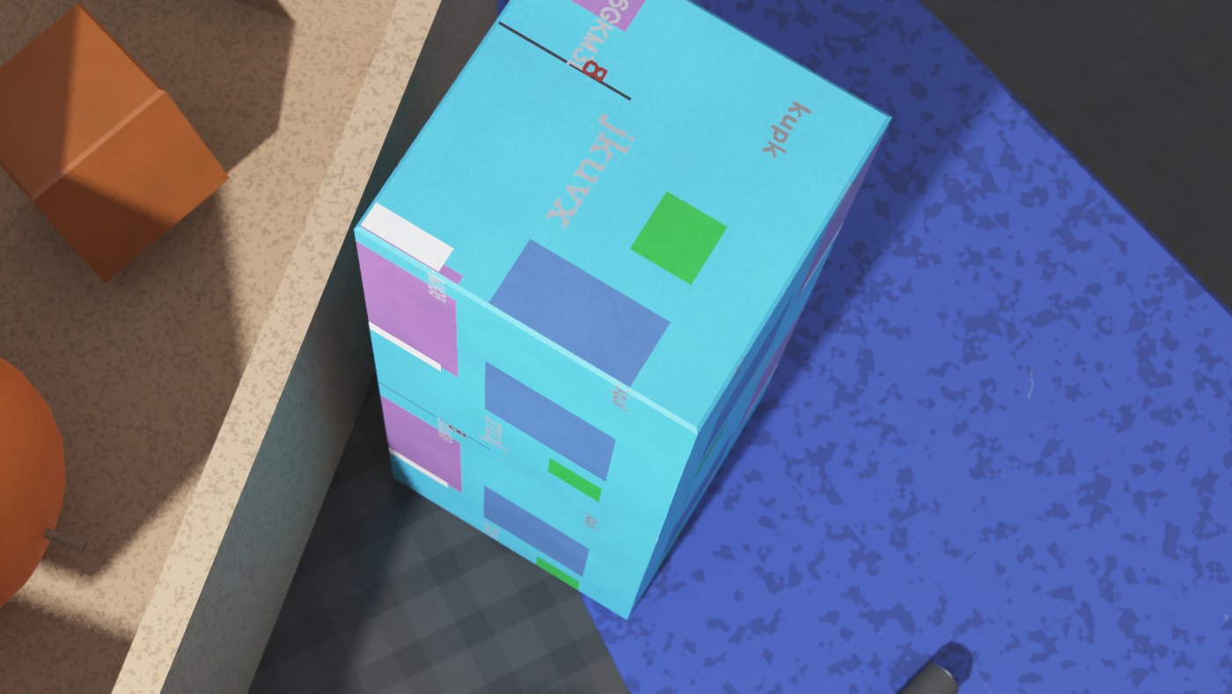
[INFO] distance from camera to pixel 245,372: 19.2 inches.
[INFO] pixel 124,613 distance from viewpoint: 23.2 inches.
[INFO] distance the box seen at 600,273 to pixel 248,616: 7.0 inches.
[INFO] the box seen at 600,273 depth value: 16.2 inches.
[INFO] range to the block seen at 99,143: 22.2 inches.
